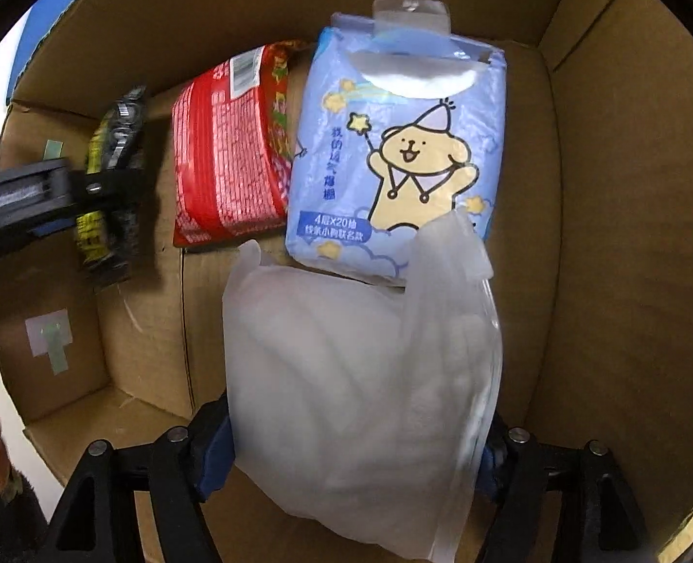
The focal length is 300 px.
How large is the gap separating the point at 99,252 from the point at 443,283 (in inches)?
6.56

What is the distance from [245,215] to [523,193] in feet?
0.415

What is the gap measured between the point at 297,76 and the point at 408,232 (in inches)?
4.51

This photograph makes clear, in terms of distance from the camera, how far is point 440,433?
2.68 inches

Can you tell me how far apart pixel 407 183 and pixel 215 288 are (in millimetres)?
119

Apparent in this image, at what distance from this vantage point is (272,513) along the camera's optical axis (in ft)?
0.375

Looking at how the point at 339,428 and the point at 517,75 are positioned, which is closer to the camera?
the point at 339,428

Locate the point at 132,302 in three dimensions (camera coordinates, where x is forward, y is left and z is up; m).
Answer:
(0.174, 0.152, -0.013)

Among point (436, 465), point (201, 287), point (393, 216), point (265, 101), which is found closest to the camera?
point (436, 465)

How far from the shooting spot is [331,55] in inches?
3.28

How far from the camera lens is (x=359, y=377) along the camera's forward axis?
0.077 meters

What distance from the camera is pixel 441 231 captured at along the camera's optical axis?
0.081 metres

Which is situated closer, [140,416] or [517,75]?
[517,75]

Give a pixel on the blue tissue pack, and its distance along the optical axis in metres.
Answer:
[397, 145], 0.085 metres

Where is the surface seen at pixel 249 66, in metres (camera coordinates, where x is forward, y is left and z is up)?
(0.120, 0.050, 0.111)

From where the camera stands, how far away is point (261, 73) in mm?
120

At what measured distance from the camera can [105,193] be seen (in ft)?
0.356

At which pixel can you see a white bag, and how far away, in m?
(364, 382), 0.076 m

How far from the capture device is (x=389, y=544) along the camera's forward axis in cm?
7.2
